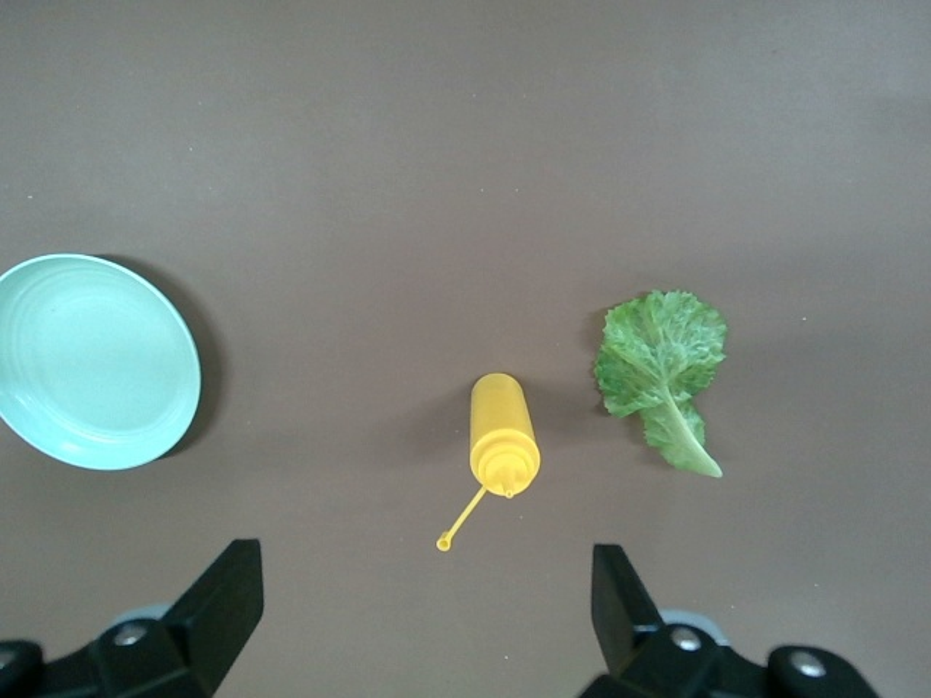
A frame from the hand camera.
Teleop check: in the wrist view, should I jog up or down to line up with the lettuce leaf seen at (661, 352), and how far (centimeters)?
2.1 centimeters up
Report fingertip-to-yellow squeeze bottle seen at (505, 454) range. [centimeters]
21.2 centimeters
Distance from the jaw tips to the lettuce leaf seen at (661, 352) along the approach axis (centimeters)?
32.5 centimeters
